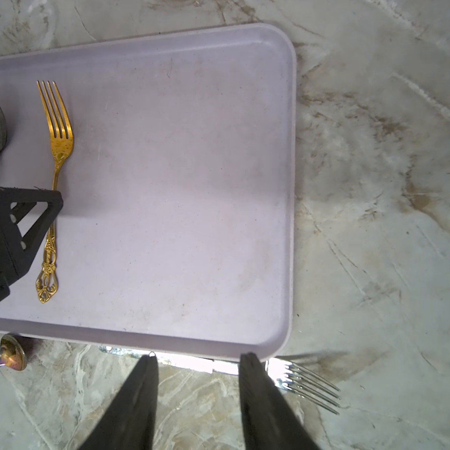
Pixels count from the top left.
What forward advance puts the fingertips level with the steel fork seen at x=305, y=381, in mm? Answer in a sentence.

For the fingertips to be even with the steel fork seen at x=305, y=381, the arm must advance 78 millimetres.

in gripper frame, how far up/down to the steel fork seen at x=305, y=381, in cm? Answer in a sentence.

The up/down move of the end effector in its own frame that lines it up with the steel fork seen at x=305, y=381 is 12.6 centimetres down.

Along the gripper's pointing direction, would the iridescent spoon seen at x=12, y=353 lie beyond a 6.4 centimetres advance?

Yep

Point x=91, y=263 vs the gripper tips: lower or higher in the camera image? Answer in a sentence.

Point x=91, y=263 is higher in the camera image.

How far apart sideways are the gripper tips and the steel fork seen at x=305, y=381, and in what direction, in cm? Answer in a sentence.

I need to move sideways to line up with the steel fork seen at x=305, y=381, and the move is 9.1 centimetres to the right.

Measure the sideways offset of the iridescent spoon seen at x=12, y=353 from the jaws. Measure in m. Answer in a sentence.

The lateral move that lines the hand up with the iridescent spoon seen at x=12, y=353 is 0.199 metres to the left.

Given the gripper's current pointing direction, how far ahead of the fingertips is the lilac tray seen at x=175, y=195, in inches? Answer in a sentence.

The forward offset of the lilac tray seen at x=175, y=195 from the gripper's fingertips along the tool axis is 6.4 inches.

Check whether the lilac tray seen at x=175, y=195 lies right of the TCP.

Nope

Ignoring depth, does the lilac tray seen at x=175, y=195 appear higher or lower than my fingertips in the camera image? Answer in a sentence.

The lilac tray seen at x=175, y=195 is higher in the camera image.

